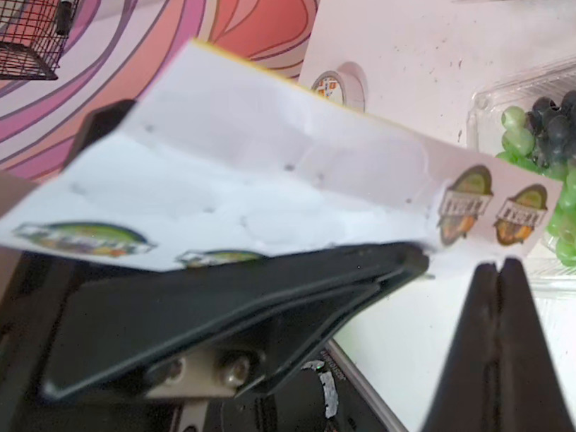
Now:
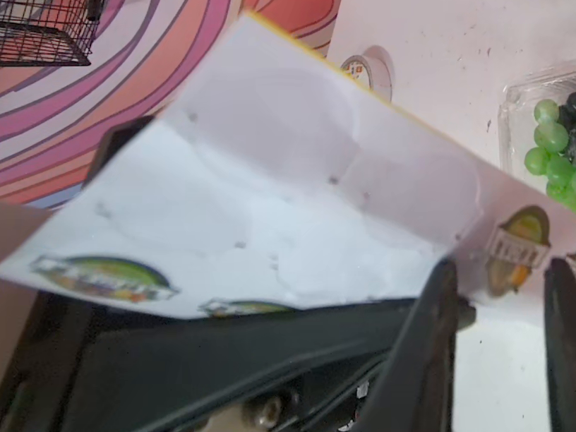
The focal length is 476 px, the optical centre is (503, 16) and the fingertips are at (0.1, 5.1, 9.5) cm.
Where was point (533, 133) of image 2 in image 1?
[500, 138]
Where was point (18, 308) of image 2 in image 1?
[4, 265]
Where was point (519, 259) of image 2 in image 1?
[466, 211]
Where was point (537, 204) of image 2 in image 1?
[481, 163]
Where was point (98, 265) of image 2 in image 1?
[78, 229]
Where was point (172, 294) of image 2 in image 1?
[150, 248]
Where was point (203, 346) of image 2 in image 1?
[178, 292]
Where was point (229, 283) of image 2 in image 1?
[202, 237]
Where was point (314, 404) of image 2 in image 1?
[281, 363]
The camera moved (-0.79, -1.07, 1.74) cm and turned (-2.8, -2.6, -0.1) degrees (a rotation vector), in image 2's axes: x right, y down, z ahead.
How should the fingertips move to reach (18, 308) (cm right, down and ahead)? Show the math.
Match in image 1: (4, 265)
Lens distortion: small
Corrected for the turn = (4, 265) rotated by (2.8, 2.6, 0.1) degrees = (58, 225)
Parallax in y = 225 - 308 = -83 px
Pixels from centre = 225 - 16 = 209 px
Depth = (focal length × move down - pixels from centre × move ahead) / parallax = (476 × (-1.07) - 209 × 1.74) / (-83) = (-509.32 - 363.66) / (-83) = -872.98 / (-83) = 10.5 cm
Right of the camera ≈ -10.7 cm
Down from the camera ≈ 6.0 cm
From the fingertips = (right, down, depth) - fingertips = (-10.7, 6.0, 10.5) - (0.1, 5.1, 9.5) = (-10.8, 0.9, 1.0) cm
Between the fingers? no
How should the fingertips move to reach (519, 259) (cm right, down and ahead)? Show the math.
Match in image 1: (466, 211)
Lens distortion: small
Corrected for the turn = (466, 211) rotated by (2.8, 2.6, 0.1) degrees = (488, 184)
Parallax in y = 184 - 259 = -75 px
Pixels from centre = 184 - 16 = 168 px
Depth = (focal length × move down - pixels from centre × move ahead) / parallax = (476 × (-1.07) - 168 × 1.74) / (-75) = (-509.32 - 292.32) / (-75) = -801.64 / (-75) = 10.7 cm
Right of the camera ≈ 0.4 cm
Down from the camera ≈ 5.1 cm
From the fingertips = (right, down, depth) - fingertips = (0.4, 5.1, 10.7) - (0.1, 5.1, 9.5) = (0.3, 0.0, 1.2) cm
Between the fingers? maybe
